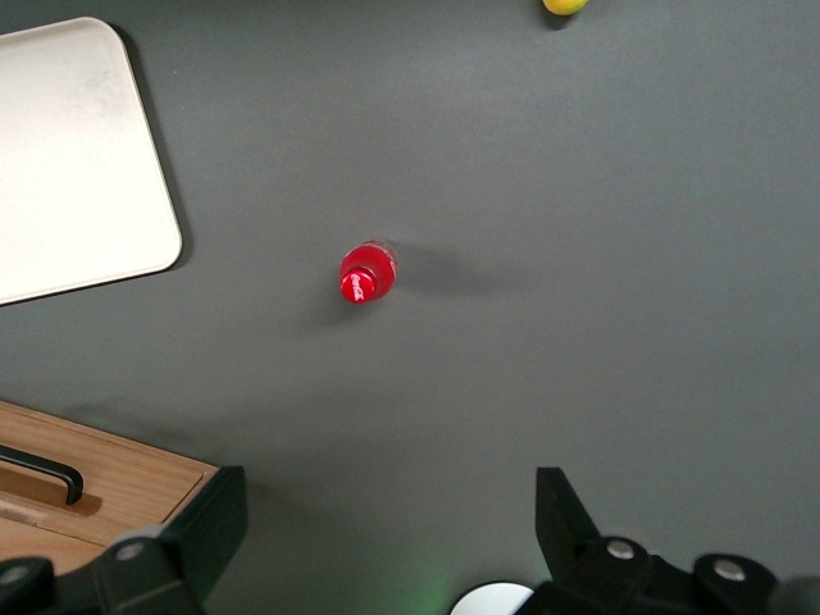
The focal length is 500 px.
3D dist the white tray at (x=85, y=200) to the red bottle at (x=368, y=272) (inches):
15.4
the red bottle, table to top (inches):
7.6
